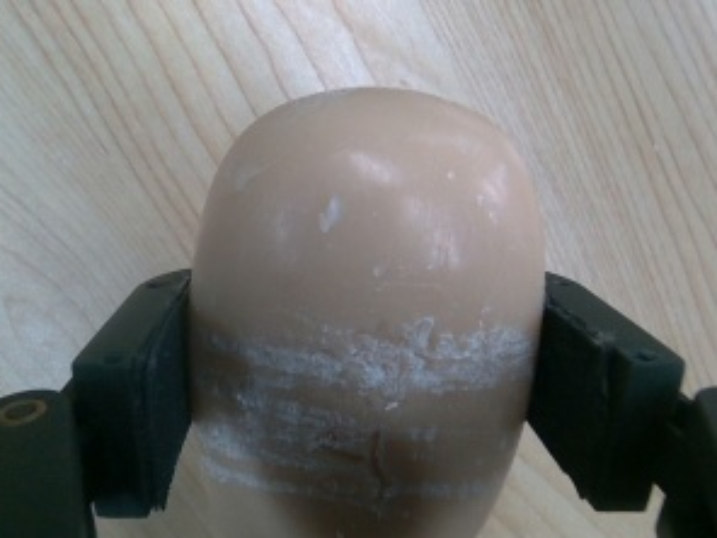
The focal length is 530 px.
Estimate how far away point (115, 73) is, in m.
0.128
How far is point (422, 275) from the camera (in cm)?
6.6
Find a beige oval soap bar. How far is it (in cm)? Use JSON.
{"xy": [364, 294], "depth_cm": 6.5}
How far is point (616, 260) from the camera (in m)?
0.149
